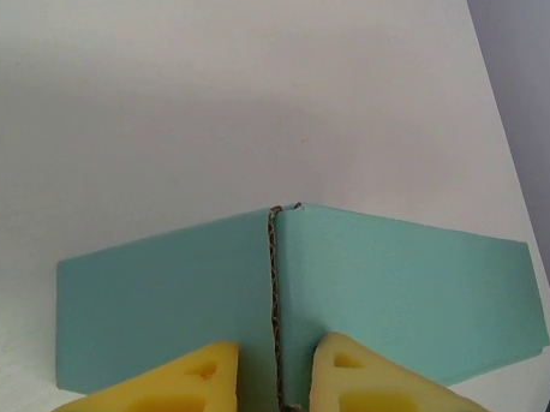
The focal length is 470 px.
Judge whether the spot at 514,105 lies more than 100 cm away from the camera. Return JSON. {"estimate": false}
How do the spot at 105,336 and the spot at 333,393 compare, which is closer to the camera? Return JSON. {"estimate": "spot at 333,393"}
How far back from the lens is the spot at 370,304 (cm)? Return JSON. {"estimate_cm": 11.1}
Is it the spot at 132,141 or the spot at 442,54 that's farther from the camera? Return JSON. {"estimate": "spot at 442,54"}
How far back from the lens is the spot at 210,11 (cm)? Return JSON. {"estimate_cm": 22.9}
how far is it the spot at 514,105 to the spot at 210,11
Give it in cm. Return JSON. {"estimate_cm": 45.4}
